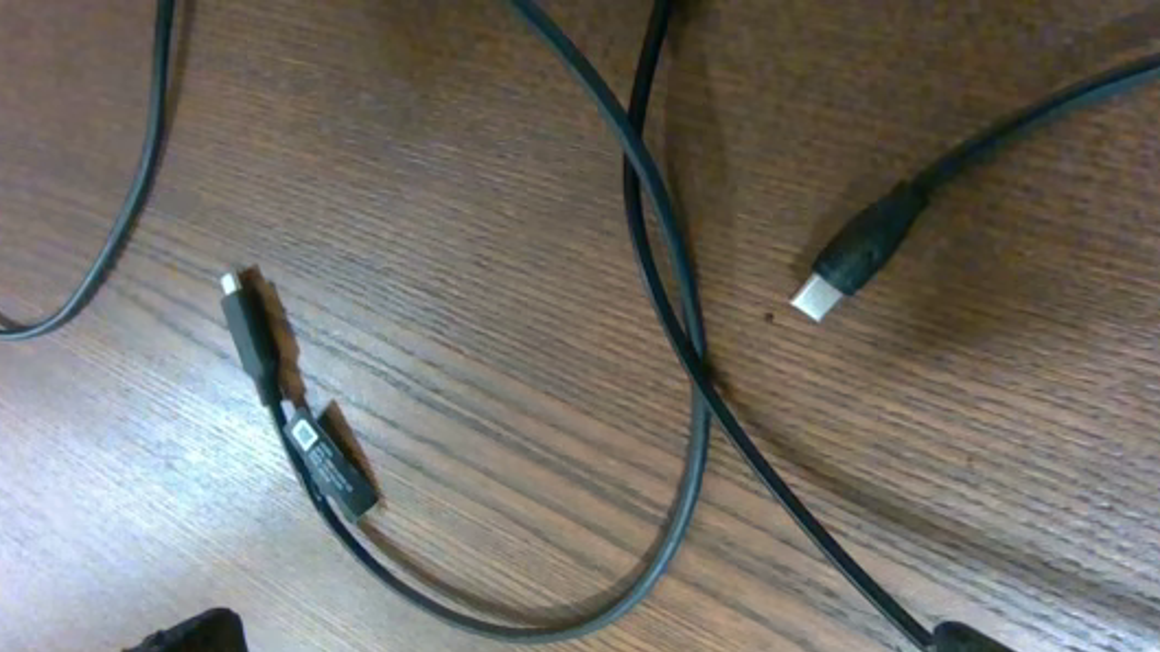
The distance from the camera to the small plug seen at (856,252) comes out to 13 centimeters.
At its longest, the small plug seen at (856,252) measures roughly 3 centimeters.
